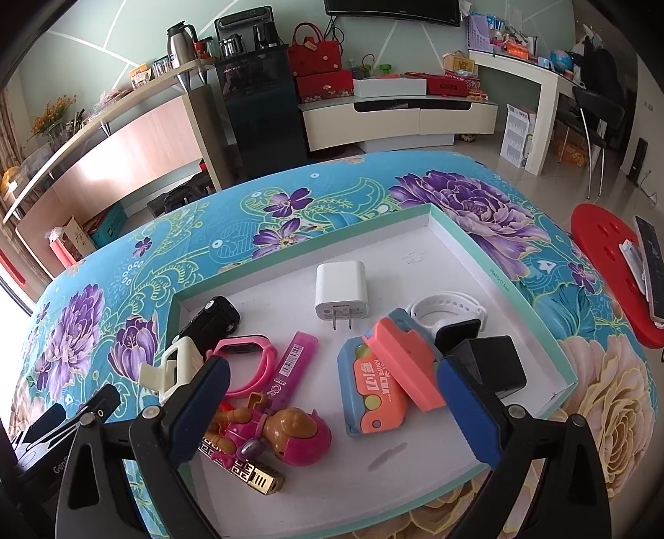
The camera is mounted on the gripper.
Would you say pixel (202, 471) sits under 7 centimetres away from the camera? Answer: no
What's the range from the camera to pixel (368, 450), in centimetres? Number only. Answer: 13.9
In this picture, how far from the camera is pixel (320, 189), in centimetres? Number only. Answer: 34.6
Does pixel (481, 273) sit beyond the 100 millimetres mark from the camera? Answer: yes
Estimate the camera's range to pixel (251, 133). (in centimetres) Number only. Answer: 105.4
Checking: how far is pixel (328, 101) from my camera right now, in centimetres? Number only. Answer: 114.5
